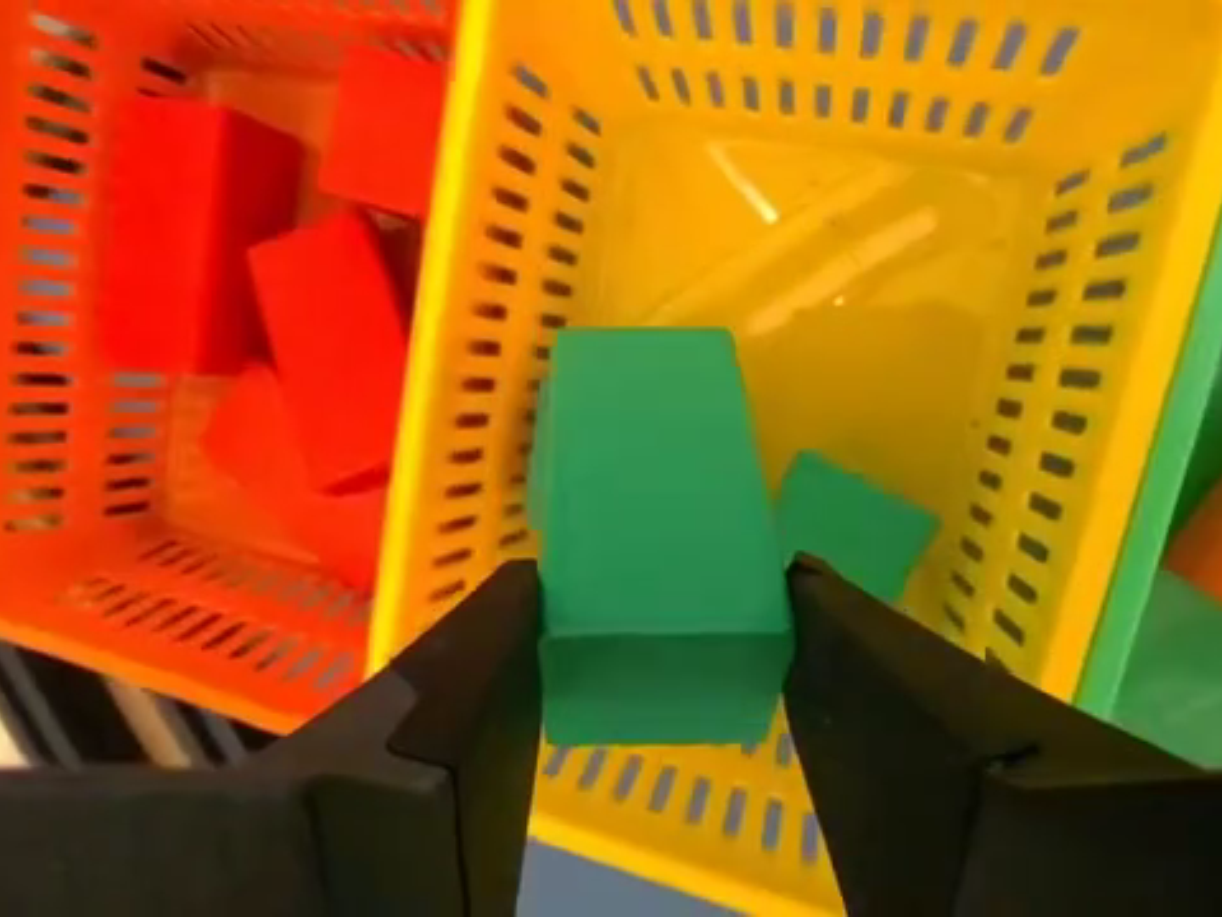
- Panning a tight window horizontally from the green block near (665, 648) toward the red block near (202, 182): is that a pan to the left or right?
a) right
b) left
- b
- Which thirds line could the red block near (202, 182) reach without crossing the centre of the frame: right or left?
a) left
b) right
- a
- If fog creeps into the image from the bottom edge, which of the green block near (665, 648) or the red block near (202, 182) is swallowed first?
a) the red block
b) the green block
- b
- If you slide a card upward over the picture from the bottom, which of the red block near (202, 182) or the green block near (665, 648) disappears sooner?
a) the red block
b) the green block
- b
